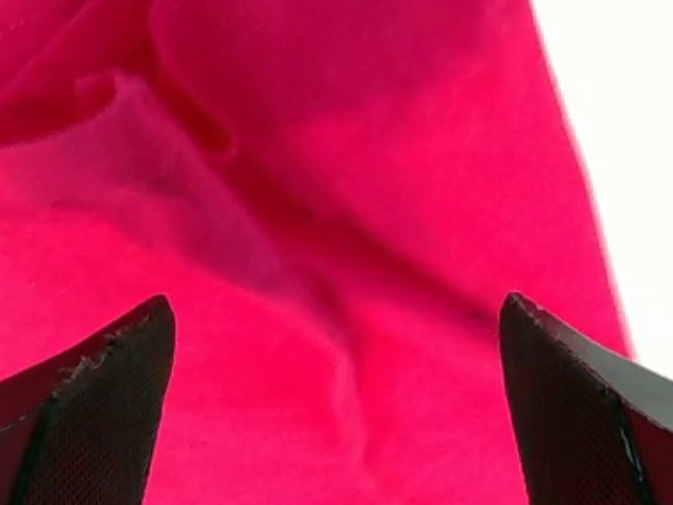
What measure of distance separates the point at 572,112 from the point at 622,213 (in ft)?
0.179

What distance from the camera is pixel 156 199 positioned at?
0.149 meters

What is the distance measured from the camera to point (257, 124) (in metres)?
0.149

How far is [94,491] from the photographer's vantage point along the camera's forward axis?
10.3 cm

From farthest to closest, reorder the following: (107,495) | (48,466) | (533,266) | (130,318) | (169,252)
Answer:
(533,266)
(169,252)
(130,318)
(107,495)
(48,466)

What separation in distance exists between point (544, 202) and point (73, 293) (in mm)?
132

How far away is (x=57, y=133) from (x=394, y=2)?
0.072 metres

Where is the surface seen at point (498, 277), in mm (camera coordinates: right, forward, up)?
(51, 213, -7)

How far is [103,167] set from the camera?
0.139m

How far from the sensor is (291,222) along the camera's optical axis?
0.556 feet

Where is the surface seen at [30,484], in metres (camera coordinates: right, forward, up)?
(-0.036, 0.083, -0.028)

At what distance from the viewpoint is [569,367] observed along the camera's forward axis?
0.342 ft

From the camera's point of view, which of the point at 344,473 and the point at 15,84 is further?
the point at 344,473

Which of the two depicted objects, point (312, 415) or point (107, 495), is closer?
point (107, 495)

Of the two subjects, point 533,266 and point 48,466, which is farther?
point 533,266

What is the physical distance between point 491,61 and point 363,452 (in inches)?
5.59

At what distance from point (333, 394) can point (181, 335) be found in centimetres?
5.6

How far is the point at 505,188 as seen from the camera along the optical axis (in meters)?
0.193

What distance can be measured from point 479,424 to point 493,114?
0.125 meters

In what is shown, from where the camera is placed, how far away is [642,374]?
9.9cm

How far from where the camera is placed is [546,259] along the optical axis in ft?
0.718

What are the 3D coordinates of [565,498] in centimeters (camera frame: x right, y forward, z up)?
(3.6, 10.7, -3.8)

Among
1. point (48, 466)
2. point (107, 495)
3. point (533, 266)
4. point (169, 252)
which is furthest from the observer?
point (533, 266)
